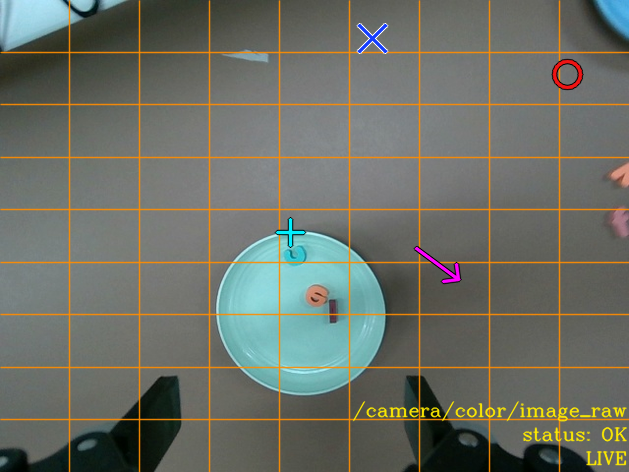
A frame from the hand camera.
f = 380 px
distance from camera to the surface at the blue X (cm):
41.7
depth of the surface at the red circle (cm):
40.9
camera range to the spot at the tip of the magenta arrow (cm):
44.7
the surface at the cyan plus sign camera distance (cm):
42.5
